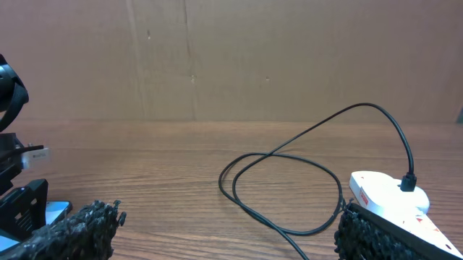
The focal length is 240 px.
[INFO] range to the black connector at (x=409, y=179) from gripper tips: 310 mm
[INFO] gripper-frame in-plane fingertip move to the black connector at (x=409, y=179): right by 230 mm / down by 112 mm
